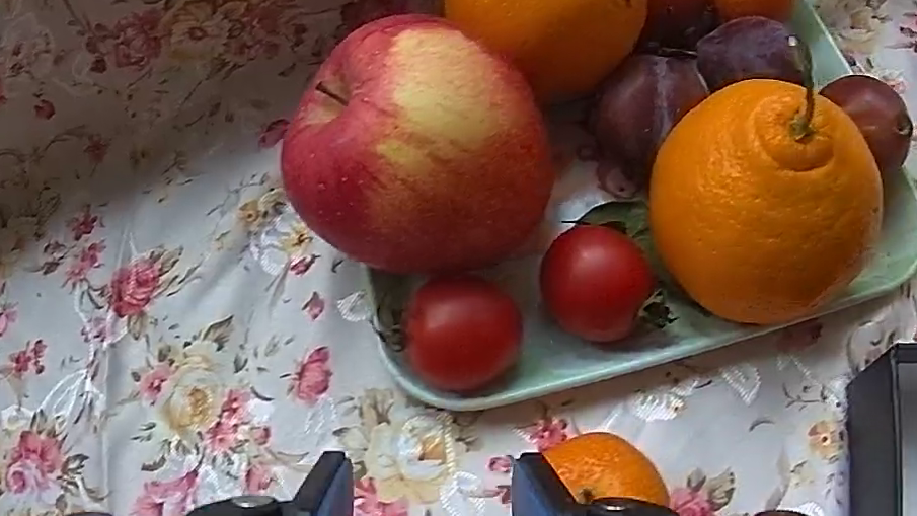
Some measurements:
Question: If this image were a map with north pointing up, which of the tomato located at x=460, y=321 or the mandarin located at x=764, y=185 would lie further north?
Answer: the mandarin

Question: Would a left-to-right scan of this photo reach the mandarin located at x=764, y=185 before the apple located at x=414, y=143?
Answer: no

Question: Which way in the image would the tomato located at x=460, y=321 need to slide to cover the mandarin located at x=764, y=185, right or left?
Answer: right

